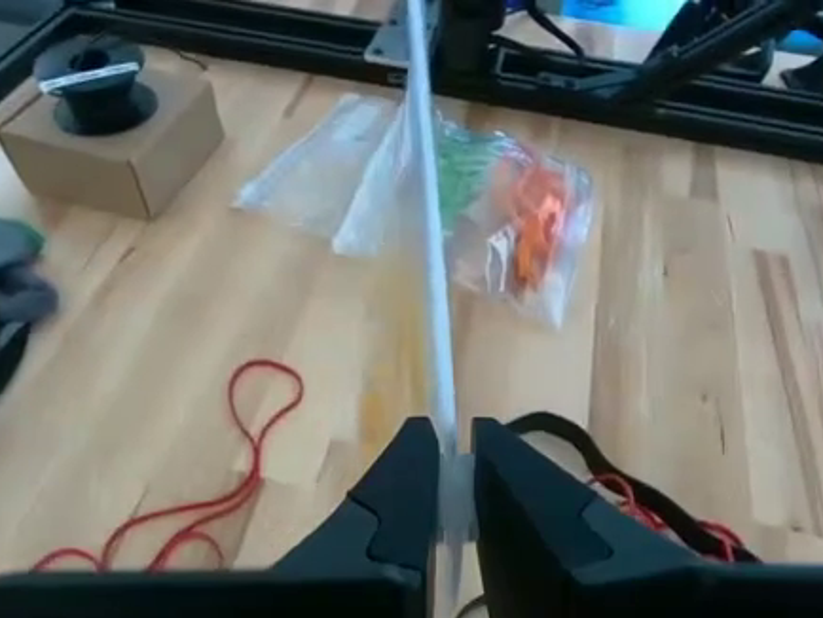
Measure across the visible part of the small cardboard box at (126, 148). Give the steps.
Physical size ≈ 14.3 cm
Edges: (20, 175), (220, 125)
Apparent size = √((220 − 20)² + (175 − 125)²) = 206 px
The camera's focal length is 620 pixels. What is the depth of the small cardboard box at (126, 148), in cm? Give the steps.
Depth = focal length × physical size ÷ apparent size = 620 × 14.3 ÷ 206 = 43.0 cm
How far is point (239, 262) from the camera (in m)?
0.407
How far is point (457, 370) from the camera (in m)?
0.362
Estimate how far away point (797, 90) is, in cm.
52.4
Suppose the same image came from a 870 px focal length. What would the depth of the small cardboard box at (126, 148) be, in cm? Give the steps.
Depth = focal length × physical size ÷ apparent size = 870 × 14.3 ÷ 206 = 60.4 cm
